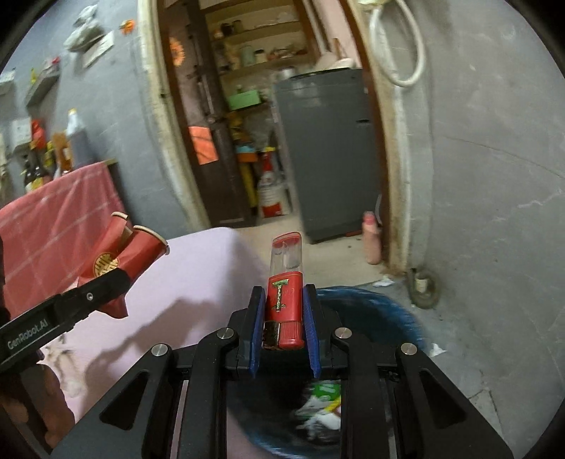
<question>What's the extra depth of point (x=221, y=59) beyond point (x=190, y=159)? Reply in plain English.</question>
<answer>About 0.669 m.</answer>
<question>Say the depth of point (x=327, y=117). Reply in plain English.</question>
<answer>It's 0.858 m away.</answer>
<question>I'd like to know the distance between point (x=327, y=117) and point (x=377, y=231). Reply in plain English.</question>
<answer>Estimated: 0.551 m.</answer>
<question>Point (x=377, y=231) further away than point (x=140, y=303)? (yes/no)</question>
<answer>yes</answer>
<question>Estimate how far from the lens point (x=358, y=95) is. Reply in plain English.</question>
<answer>Its depth is about 0.805 m.</answer>
